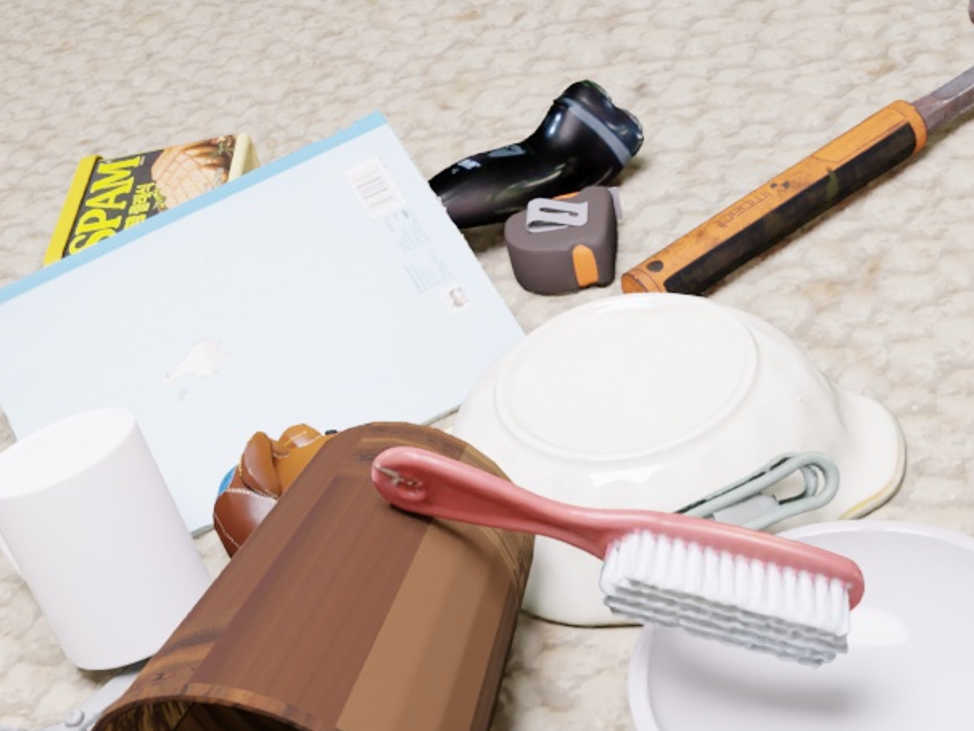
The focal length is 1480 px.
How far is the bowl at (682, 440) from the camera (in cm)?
64.1
